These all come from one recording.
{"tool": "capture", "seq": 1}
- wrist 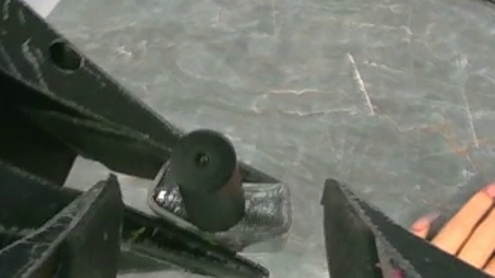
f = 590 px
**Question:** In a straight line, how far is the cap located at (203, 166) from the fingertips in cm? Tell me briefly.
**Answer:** 2.0 centimeters.

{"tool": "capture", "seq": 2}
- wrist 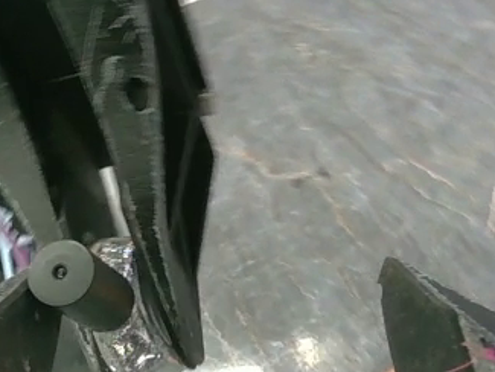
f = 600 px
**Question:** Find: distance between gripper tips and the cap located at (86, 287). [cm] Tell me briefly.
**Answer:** roughly 3.7 centimeters

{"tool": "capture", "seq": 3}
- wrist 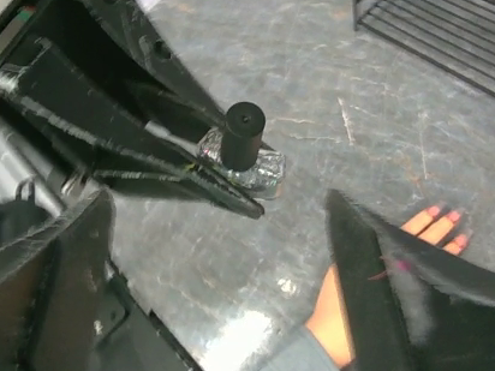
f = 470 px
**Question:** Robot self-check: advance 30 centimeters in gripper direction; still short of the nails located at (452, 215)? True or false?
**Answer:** false

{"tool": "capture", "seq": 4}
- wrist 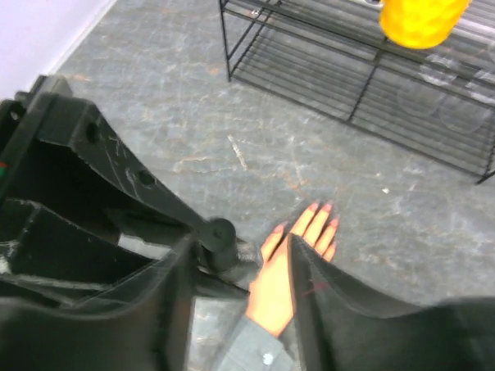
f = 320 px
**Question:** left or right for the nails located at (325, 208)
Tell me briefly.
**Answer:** The nails located at (325, 208)? right.

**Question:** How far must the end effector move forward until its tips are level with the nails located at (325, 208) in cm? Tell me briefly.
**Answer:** 19.7 centimeters.

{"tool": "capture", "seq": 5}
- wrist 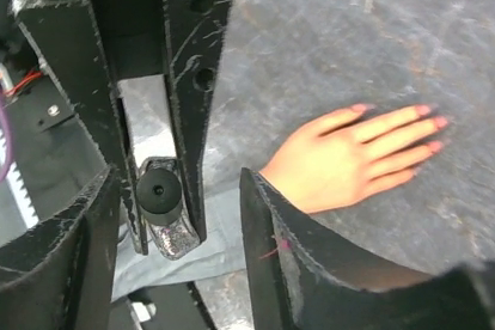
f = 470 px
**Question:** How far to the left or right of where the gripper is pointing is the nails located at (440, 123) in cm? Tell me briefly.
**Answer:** Should be 24.3 centimeters to the right.

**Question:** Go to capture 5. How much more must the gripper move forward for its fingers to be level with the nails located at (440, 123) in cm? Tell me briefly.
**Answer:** Approximately 19.6 centimeters.

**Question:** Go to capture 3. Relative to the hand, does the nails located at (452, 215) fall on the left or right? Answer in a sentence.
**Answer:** That's right.

